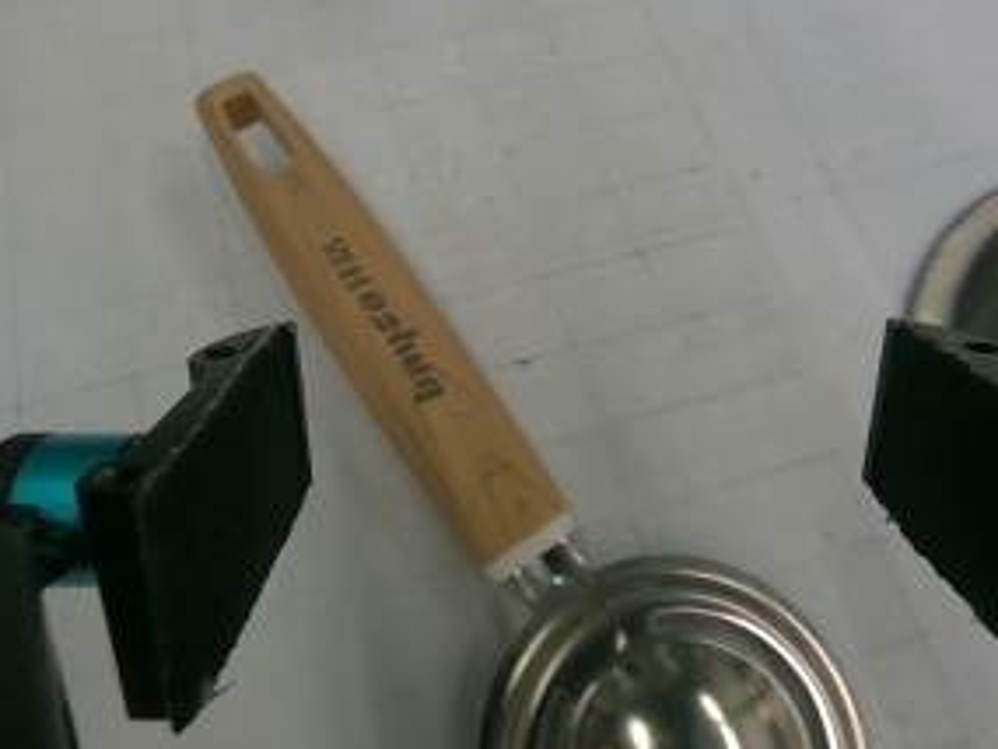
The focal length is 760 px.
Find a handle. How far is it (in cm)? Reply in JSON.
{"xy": [386, 330], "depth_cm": 14.6}
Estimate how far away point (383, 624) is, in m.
0.146
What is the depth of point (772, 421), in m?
0.167
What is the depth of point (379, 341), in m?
0.145
